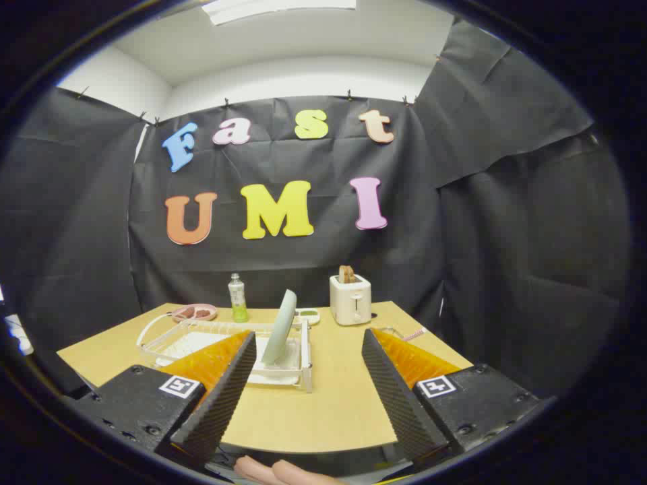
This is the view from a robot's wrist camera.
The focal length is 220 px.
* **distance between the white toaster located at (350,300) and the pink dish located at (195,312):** 25.9 inches
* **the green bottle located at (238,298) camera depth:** 30.0 inches
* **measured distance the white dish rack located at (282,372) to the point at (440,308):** 41.1 inches
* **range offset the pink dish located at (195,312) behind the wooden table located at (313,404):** 19.0 inches
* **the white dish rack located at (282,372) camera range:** 13.3 inches
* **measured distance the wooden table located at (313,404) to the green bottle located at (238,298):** 22.8 inches
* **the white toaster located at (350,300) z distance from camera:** 27.4 inches
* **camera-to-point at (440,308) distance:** 41.4 inches
